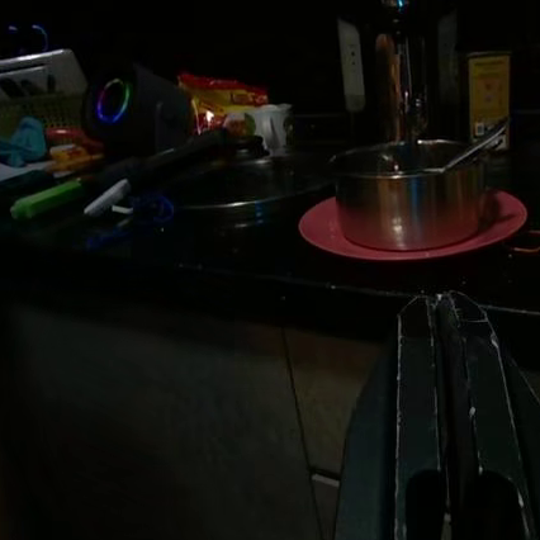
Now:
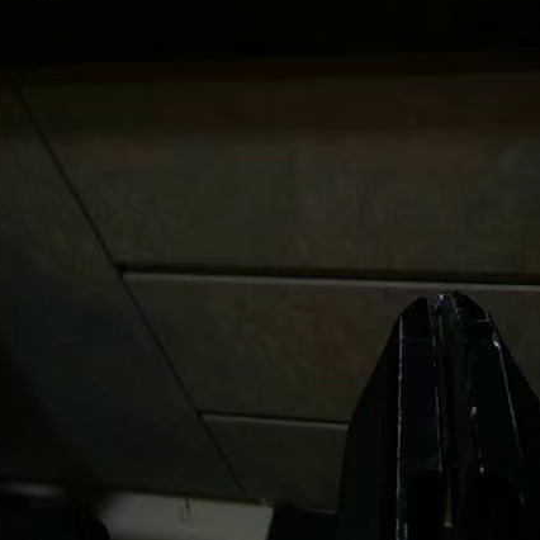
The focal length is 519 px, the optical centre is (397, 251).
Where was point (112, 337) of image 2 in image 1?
[284, 525]
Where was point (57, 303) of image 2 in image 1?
[250, 485]
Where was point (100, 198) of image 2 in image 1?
[315, 416]
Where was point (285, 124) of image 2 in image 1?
hidden
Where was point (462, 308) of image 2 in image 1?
on the gripper
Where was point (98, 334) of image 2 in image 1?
[274, 519]
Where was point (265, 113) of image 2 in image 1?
hidden
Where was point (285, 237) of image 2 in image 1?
hidden
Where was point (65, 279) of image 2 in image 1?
[263, 468]
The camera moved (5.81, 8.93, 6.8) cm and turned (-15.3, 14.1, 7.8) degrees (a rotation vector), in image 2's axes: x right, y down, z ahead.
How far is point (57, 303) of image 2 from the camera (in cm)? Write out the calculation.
Match in image 1: (250, 485)
Lens distortion: small
Corrected for the turn = (250, 485) rotated by (15.3, -14.1, -7.8) degrees = (145, 373)
Shift in x = 145 − 57 = 88 px
Pixels from centre = 145 − 397 = -252 px
Depth = (focal length × move right − pixels from centre × move ahead) ÷ shift = (519 × 5.81 − (-252) × 6.8) ÷ 88 = (3015.39 − (-1713.6)) ÷ 88 = 4728.99 ÷ 88 = 53.7 cm
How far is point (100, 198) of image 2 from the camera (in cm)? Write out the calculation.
Match in image 1: (315, 416)
Lens distortion: small
Corrected for the turn = (315, 416) rotated by (15.3, -14.1, -7.8) degrees = (198, 296)
Shift in x = 198 − 100 = 98 px
Pixels from centre = 198 − 397 = -199 px
Depth = (focal length × move right − pixels from centre × move ahead) ÷ shift = (519 × 5.81 − (-199) × 6.8) ÷ 98 = (3015.39 − (-1353.2)) ÷ 98 = 4368.59 ÷ 98 = 44.6 cm
